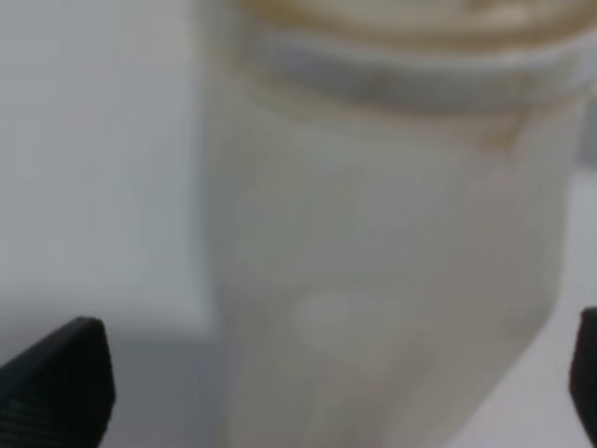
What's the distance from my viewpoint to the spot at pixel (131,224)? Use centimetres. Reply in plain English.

The spot at pixel (131,224) sits 15.0 centimetres from the camera.

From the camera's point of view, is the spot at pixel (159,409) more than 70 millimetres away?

Yep

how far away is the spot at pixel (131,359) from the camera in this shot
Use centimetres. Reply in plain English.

The distance between the lens and the spot at pixel (131,359) is 12.1 centimetres.

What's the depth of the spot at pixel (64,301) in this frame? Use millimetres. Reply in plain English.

From the lens, the spot at pixel (64,301) is about 130 millimetres away.

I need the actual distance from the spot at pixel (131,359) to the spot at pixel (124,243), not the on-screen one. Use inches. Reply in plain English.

The vector from the spot at pixel (131,359) to the spot at pixel (124,243) has a length of 1.4 inches.

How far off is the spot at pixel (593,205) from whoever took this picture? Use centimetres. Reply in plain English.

The camera sees the spot at pixel (593,205) at a depth of 17.6 centimetres.

